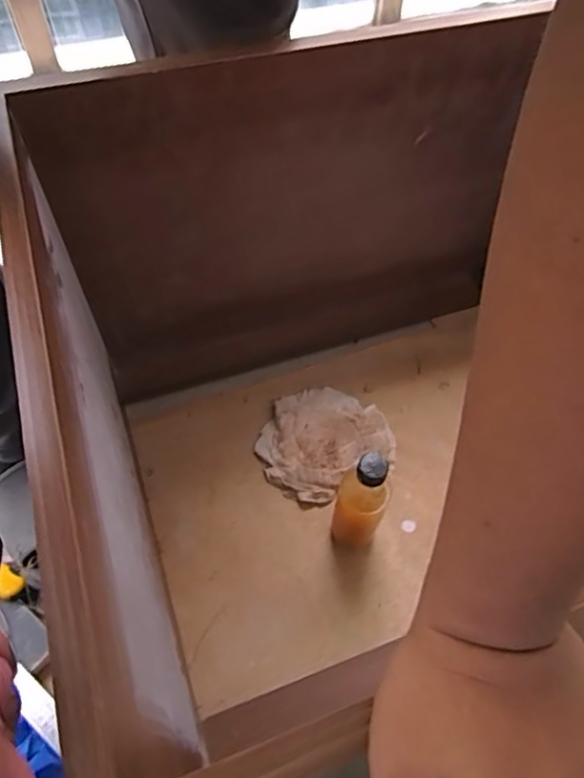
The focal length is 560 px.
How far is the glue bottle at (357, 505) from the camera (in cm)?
63.2
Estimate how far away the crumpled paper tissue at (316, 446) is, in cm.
77.2
